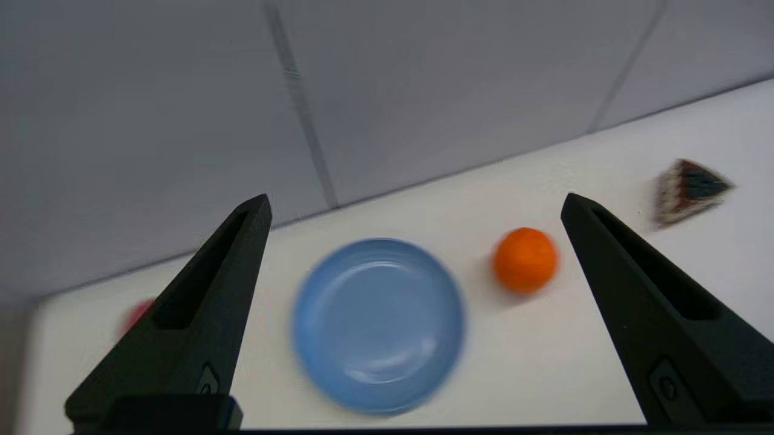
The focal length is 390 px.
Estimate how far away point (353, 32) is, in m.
0.333
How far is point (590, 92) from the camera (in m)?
0.512
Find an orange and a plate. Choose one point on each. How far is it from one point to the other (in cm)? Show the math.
Orange: pixel (525, 258), depth ≈ 42.8 cm
Plate: pixel (380, 315), depth ≈ 46.9 cm
Difference in the image plane ≈ 17.6 cm
Depth difference = 46.9 − 42.8 = 4.1 cm
Straight-line distance = √(difference in the image plane² + depth difference²) = √(17.6² + 4.1²) = 18.1 cm
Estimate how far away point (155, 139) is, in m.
0.357
